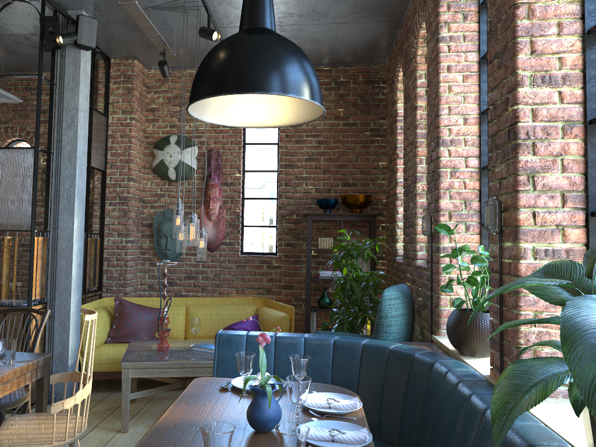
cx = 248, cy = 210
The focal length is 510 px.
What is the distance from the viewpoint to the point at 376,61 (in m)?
5.51

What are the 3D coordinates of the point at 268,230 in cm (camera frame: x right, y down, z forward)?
(21, 22, 573)

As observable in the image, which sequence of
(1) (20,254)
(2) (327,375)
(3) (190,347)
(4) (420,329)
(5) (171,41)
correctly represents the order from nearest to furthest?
(2) (327,375), (4) (420,329), (3) (190,347), (5) (171,41), (1) (20,254)

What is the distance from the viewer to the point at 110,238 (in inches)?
215

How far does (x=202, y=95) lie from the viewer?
5.87 feet

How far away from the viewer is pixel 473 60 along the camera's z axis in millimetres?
3172

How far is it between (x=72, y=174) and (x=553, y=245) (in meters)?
3.58

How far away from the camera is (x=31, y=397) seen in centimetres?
410

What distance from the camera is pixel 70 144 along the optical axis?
4.33m

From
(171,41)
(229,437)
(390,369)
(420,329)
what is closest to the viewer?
(229,437)

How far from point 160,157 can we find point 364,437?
4.34 meters

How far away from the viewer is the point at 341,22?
456 cm

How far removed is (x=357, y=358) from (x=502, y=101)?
154 cm

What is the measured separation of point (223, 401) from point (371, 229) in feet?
10.6

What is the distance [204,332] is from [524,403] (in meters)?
4.23

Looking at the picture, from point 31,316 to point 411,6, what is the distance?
153 inches

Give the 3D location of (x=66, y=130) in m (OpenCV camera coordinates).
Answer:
(-1.55, -0.67, 4.35)

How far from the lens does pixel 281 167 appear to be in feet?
18.5

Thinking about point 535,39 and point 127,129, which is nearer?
point 535,39

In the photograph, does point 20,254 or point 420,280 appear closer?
point 420,280

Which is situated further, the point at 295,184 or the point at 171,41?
the point at 295,184

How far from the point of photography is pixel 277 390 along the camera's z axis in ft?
7.97

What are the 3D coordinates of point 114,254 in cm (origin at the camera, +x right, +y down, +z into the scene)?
(-142, 46, 542)
